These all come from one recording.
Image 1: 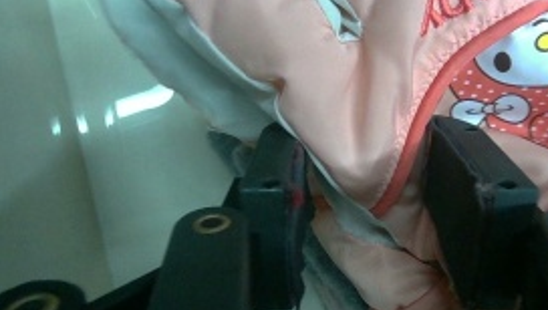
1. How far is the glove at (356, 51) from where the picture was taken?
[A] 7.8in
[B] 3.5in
[B]
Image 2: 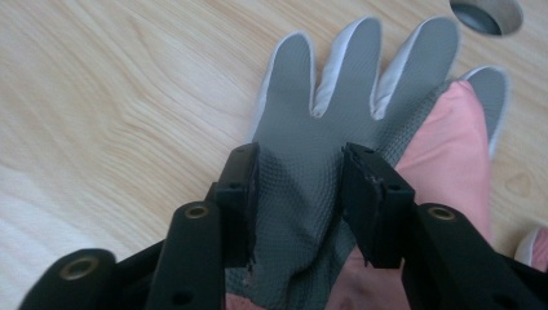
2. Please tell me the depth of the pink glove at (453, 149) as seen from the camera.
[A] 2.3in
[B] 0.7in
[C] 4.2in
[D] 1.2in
[C]
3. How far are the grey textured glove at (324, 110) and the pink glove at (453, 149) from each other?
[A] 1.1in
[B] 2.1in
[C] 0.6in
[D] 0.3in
[B]
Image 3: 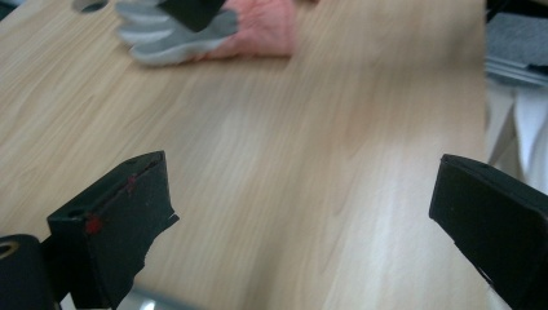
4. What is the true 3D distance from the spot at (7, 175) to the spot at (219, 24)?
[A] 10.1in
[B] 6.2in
[A]
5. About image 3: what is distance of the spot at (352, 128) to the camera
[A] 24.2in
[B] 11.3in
[B]
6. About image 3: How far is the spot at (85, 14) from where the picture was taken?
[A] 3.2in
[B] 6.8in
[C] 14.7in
[C]
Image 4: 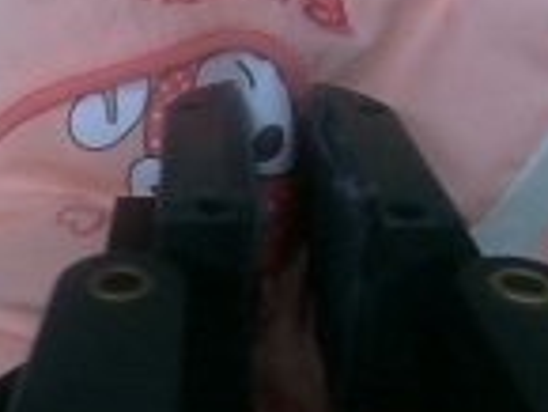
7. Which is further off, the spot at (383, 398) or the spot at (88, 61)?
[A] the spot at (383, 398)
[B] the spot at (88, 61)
[B]
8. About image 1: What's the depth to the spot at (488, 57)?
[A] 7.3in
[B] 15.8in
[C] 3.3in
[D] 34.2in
[C]
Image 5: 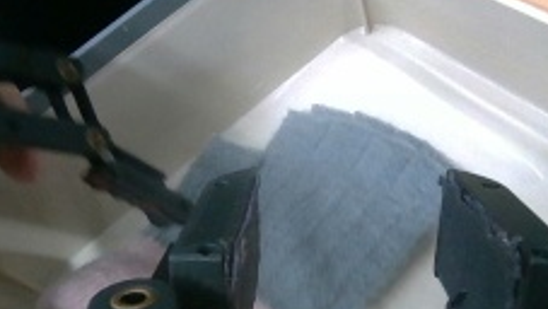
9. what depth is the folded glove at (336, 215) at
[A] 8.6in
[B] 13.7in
[A]
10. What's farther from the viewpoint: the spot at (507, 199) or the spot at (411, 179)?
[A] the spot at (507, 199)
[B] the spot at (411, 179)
[B]
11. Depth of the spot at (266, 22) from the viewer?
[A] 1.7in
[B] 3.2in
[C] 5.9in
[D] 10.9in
[D]
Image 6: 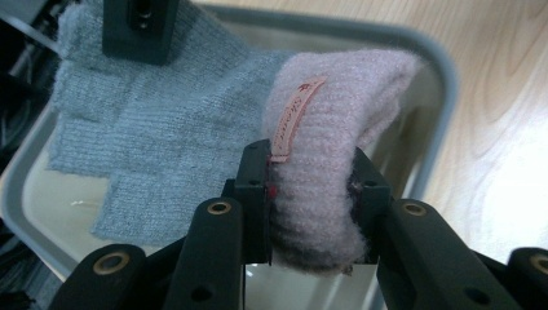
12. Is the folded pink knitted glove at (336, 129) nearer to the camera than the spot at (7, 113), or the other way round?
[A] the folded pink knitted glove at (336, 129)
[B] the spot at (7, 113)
[A]
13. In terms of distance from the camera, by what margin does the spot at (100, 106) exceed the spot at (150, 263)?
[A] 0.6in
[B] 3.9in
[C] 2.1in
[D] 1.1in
[C]
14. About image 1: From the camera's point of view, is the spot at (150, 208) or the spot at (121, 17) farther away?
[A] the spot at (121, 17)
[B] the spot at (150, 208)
[B]
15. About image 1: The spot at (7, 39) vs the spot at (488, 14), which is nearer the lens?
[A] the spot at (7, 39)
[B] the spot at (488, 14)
[B]
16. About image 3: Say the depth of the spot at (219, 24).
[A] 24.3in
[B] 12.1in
[B]
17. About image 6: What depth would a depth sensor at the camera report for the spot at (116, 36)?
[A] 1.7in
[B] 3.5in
[B]
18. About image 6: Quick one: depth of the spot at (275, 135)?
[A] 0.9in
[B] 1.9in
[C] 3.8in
[C]
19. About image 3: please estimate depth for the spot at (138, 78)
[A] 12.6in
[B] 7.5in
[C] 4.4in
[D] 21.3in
[A]
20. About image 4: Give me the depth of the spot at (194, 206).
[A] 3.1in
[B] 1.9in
[A]
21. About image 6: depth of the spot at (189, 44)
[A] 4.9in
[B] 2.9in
[A]
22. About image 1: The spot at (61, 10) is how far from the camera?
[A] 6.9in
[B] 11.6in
[A]
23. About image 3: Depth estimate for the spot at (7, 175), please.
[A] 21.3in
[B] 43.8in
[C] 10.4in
[C]
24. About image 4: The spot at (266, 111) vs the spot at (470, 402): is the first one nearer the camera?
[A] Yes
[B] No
[B]
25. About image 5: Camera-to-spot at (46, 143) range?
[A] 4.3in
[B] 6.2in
[B]
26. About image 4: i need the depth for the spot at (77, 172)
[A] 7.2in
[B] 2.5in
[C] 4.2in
[C]
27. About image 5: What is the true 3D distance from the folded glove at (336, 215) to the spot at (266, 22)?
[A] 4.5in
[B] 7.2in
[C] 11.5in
[A]
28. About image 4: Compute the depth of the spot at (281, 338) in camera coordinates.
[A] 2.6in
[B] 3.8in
[B]
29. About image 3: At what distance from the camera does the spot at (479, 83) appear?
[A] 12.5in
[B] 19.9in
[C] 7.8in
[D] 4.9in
[A]
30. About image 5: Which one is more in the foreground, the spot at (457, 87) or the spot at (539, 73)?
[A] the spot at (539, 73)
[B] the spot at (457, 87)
[A]
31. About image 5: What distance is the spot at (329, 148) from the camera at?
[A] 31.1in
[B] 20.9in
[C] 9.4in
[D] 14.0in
[C]
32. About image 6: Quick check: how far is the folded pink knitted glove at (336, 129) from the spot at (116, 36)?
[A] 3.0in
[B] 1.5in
[A]
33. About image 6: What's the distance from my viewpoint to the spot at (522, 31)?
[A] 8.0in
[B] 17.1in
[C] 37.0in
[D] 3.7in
[A]
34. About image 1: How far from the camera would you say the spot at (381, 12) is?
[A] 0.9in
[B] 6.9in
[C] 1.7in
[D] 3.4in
[D]
